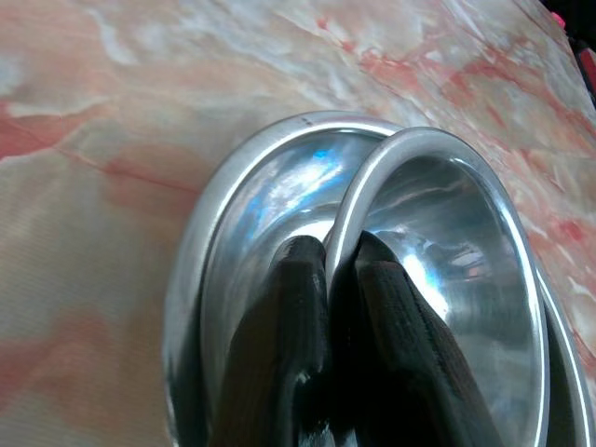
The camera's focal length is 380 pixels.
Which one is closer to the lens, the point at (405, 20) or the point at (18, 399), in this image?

The point at (18, 399)

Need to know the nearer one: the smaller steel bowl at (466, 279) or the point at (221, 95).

The smaller steel bowl at (466, 279)

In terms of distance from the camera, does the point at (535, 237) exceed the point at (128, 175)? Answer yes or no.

Yes

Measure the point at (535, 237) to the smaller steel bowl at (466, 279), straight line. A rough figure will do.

18 centimetres

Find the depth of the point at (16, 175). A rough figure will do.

12 centimetres

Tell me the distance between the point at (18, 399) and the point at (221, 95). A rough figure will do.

14 centimetres

